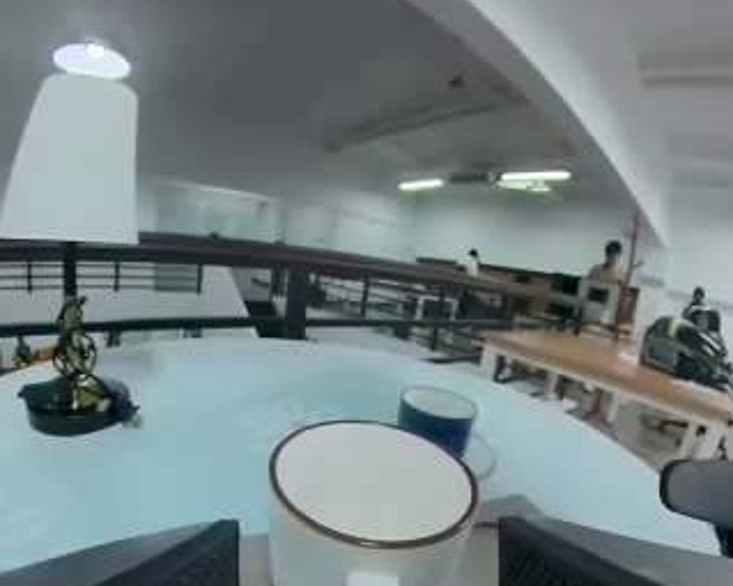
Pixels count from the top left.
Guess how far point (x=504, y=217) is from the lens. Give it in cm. 616.0
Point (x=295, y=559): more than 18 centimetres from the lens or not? No
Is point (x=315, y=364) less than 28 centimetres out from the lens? No
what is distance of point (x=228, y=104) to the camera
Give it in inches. 200.8
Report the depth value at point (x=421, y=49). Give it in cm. 338.7
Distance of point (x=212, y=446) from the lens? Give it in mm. 330
